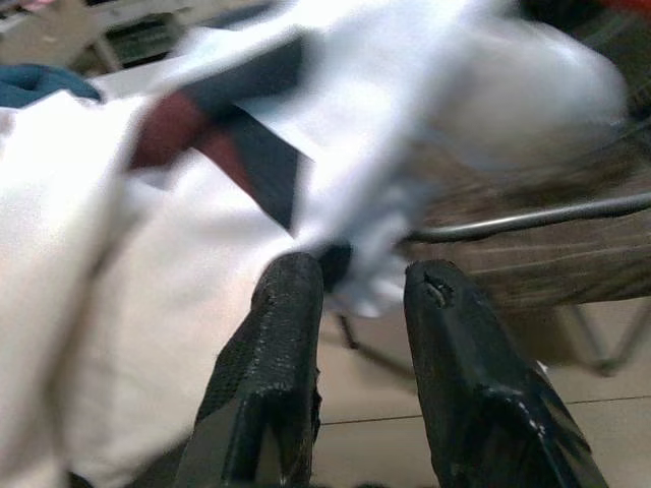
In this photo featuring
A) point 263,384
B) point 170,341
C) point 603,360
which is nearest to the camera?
point 263,384

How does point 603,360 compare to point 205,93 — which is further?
point 603,360

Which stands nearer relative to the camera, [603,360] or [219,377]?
[219,377]

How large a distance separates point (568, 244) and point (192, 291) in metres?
0.605

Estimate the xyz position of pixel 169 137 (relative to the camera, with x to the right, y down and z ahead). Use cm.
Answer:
(-5.2, -3.6, 13.5)

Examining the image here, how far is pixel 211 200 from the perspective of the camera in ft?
0.413

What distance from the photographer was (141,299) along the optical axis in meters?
0.123

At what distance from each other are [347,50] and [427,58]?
2.5 centimetres

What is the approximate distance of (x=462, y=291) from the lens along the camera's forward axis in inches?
3.12

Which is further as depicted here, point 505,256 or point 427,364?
point 505,256

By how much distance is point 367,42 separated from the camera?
127mm

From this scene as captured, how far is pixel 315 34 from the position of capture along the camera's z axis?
0.433ft

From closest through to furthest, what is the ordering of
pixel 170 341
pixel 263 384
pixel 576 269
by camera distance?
1. pixel 263 384
2. pixel 170 341
3. pixel 576 269

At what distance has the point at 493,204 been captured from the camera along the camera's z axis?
0.657 meters

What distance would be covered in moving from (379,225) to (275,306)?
0.065m

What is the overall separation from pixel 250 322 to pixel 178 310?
2.33 inches

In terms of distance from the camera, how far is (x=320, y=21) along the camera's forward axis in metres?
0.132

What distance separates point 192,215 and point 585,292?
659mm

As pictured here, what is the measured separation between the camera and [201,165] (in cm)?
13.1

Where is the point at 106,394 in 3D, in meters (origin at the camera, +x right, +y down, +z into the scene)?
(-0.064, 0.043, 0.120)

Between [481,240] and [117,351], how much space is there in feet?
1.880

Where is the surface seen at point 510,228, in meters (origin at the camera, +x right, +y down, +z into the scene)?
(0.273, -0.026, 0.614)

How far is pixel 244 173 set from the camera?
12.7 centimetres
